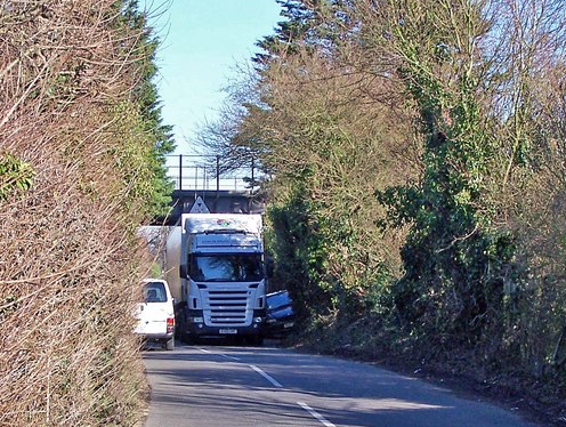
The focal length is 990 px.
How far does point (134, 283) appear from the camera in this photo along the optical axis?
38.6 feet

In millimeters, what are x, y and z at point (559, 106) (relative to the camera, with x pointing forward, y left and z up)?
(16492, -4576, 1764)

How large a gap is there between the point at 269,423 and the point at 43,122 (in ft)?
24.4

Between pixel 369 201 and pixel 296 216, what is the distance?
5.19 metres

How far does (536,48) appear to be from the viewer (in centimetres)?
2021

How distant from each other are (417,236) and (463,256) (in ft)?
10.3

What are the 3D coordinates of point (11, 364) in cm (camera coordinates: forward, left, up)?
(572, 157, -87)

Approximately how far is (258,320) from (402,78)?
15149 mm

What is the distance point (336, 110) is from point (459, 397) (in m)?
16.2

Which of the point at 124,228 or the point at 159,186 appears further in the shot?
the point at 159,186

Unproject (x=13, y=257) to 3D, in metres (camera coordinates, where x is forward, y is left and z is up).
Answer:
(5.92, 1.61, -0.26)

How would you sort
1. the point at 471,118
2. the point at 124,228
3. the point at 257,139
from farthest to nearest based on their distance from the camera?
the point at 257,139, the point at 471,118, the point at 124,228

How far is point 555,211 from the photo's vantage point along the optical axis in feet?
52.8

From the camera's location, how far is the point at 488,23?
21.3 m

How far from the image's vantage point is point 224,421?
13.7 metres

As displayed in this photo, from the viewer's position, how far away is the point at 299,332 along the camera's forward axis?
36.7 metres

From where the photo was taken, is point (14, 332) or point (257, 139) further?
point (257, 139)

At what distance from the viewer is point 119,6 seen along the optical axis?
1106 cm

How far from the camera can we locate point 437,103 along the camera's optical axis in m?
21.2

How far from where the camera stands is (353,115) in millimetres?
31429

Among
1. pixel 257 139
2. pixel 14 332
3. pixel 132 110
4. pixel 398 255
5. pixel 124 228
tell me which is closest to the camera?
pixel 14 332

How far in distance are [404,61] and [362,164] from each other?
9.70 m

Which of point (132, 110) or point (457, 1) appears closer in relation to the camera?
point (132, 110)
